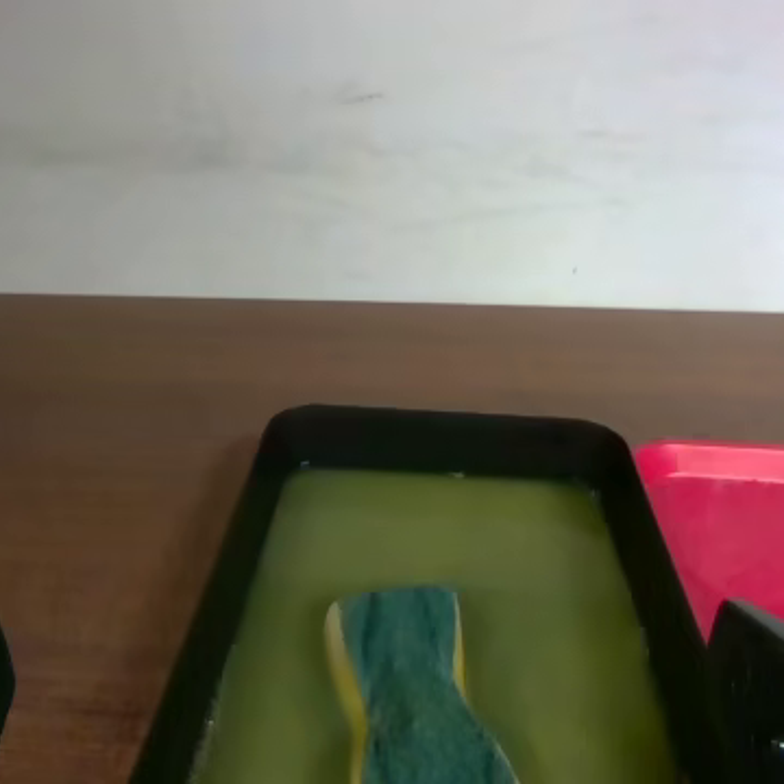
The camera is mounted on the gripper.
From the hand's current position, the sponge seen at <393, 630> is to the right.
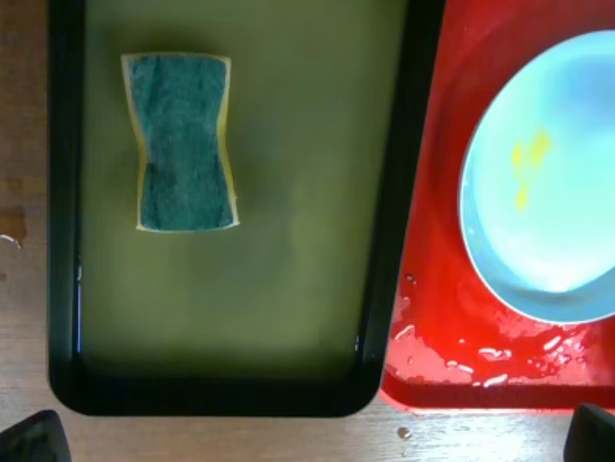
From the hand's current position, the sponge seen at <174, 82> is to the left.
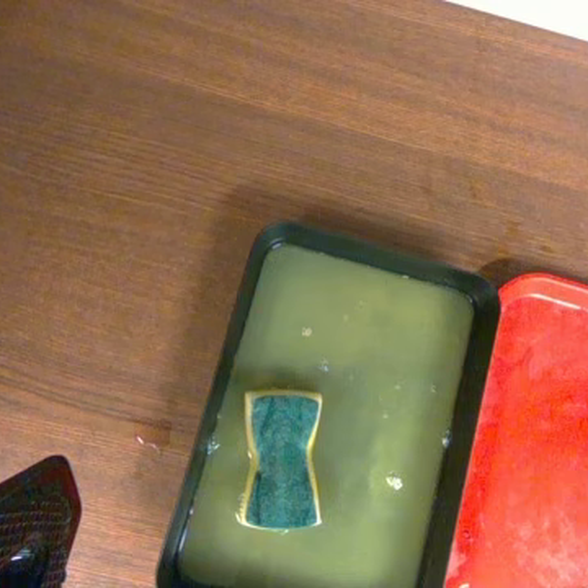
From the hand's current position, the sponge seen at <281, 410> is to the left.
